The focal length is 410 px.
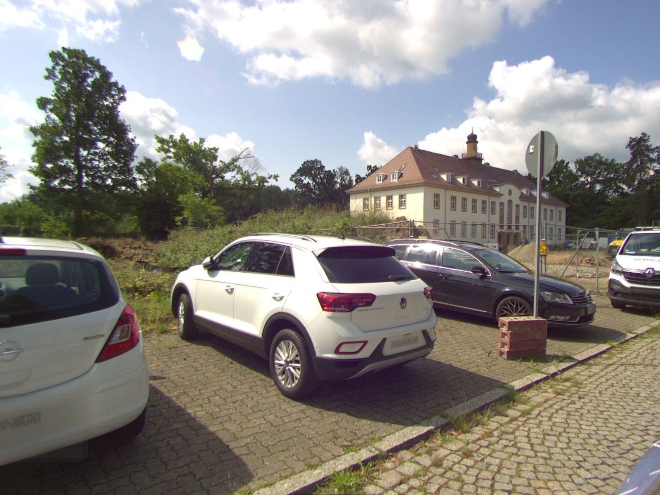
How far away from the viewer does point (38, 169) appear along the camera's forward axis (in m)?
45.6

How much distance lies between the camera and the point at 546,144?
5.43 metres

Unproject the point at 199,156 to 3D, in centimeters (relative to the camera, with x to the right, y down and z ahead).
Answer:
(-2098, -1405, 6613)

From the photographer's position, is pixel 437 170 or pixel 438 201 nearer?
pixel 438 201

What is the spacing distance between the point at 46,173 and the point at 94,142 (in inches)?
246

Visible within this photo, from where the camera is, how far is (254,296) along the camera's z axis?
4.54 meters

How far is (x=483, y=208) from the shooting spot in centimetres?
6828

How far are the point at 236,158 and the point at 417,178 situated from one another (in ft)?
97.7

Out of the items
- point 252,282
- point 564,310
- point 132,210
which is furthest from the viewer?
point 132,210

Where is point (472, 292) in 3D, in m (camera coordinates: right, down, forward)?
(2.63, 0.80, 7.47)

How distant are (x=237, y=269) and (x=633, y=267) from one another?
9.11 m

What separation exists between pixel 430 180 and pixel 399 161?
359 inches

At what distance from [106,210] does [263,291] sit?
5018 cm

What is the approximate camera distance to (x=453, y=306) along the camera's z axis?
7.78 m

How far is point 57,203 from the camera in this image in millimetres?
46702

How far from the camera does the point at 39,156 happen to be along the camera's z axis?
45001 mm

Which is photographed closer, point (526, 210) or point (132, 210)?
point (132, 210)

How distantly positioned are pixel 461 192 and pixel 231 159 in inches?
1531

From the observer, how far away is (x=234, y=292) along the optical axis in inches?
191

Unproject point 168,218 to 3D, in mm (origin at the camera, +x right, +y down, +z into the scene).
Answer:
(-20010, -3497, 51202)

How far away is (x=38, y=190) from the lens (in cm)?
4526

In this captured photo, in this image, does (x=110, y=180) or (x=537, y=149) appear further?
(x=110, y=180)

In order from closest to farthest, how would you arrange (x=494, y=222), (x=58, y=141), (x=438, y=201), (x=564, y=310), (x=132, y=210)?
(x=564, y=310) → (x=58, y=141) → (x=132, y=210) → (x=438, y=201) → (x=494, y=222)
